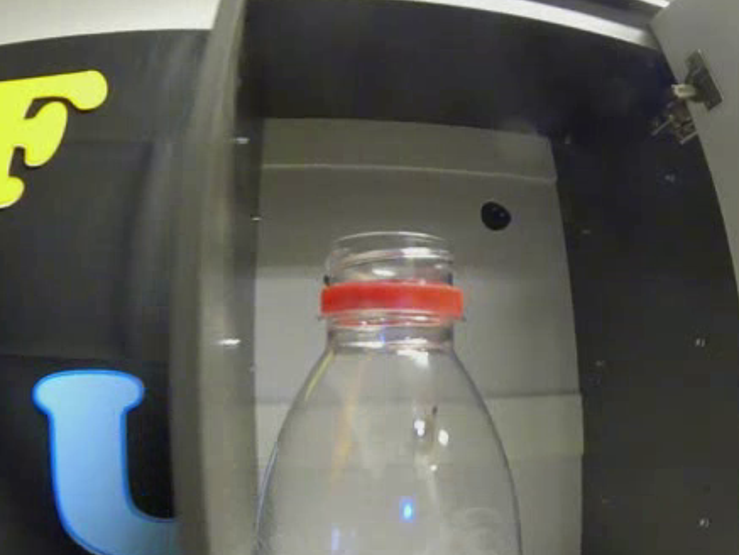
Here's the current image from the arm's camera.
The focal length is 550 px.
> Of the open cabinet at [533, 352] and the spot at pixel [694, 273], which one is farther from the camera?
The more distant is the open cabinet at [533, 352].
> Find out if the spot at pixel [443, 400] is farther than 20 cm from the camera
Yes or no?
No.
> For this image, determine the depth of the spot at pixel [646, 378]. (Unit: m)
0.443 m, roughly.
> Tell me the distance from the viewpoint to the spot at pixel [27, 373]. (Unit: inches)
Close to 24.5 in.
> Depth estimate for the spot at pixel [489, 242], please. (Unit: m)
Maybe 0.620 m.
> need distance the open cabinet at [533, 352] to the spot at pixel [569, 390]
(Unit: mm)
About 64 mm, straight-line.
